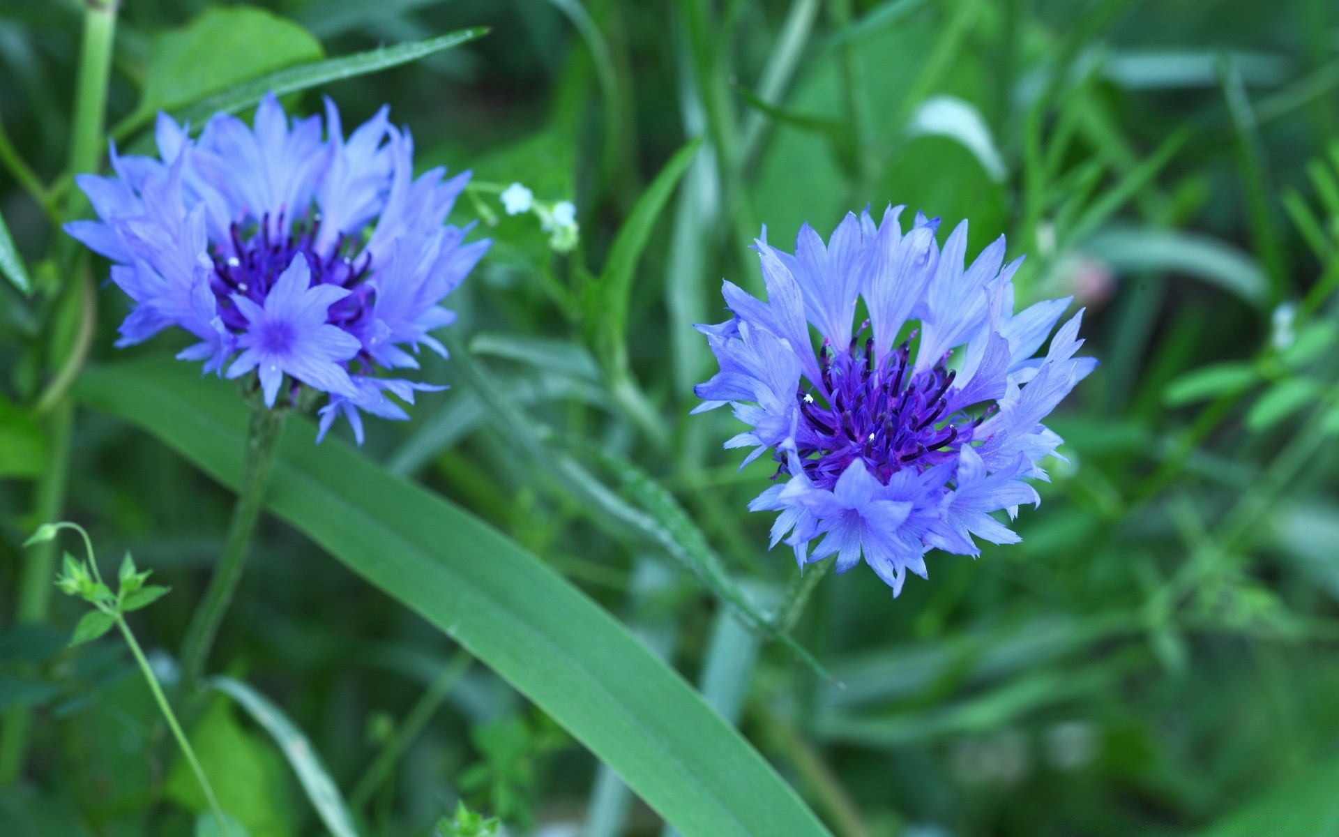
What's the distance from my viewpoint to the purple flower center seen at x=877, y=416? 16.7 cm
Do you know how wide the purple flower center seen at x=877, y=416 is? 1.9 cm
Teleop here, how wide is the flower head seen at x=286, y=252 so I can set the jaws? 4.3 cm
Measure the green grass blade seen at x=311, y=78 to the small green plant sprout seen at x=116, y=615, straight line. 6.7 cm
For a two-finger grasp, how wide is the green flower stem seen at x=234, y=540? 0.3 cm
